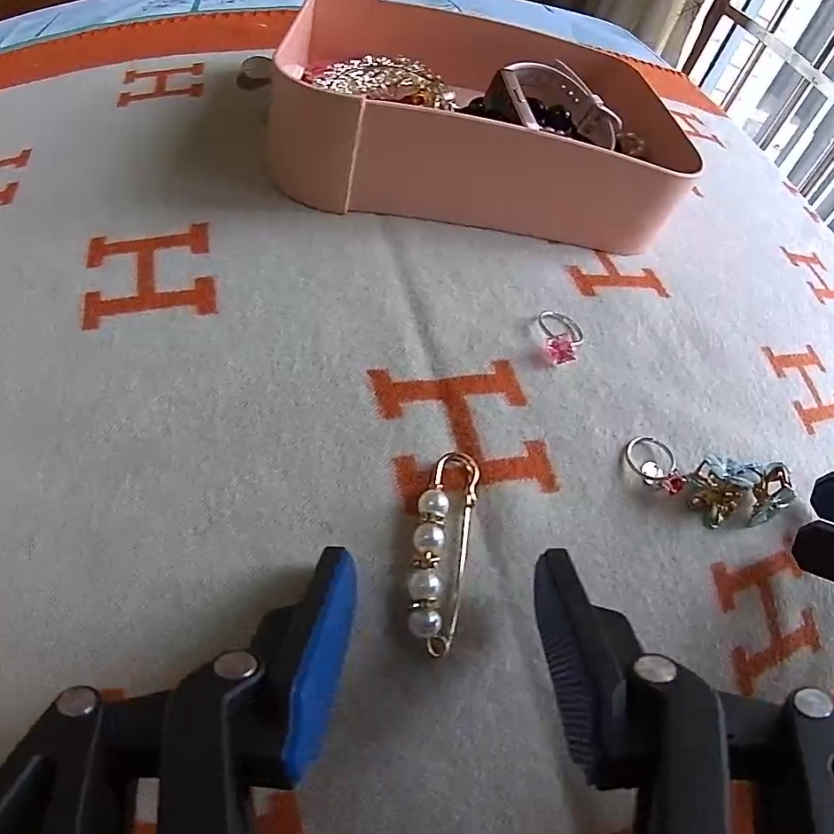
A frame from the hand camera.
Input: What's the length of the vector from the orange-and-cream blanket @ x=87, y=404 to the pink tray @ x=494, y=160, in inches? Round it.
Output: About 6 in, straight-line.
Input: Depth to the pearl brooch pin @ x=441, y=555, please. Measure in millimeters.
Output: 135 mm.
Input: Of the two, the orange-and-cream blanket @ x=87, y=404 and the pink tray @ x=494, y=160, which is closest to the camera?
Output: the orange-and-cream blanket
